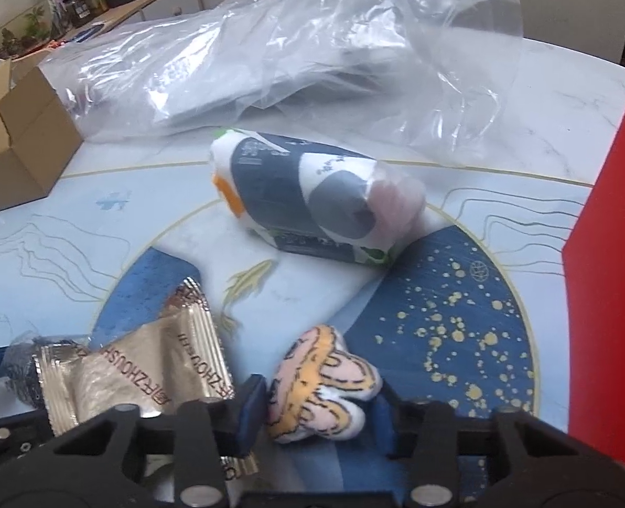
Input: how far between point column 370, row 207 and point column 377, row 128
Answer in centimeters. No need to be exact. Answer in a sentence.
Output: Measured in 3D, the distance from point column 370, row 207 to point column 377, row 128 is 14 centimeters.
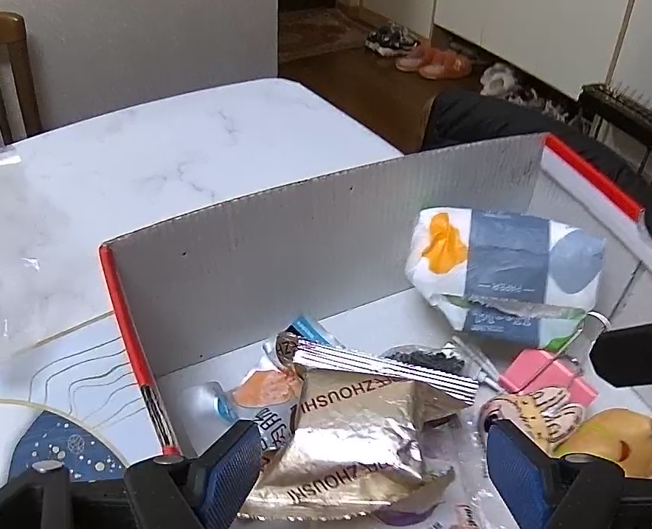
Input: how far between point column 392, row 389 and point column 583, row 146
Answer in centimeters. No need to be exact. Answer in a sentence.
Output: Measured in 3D, the distance from point column 392, row 389 to point column 583, row 146 is 35 centimeters.
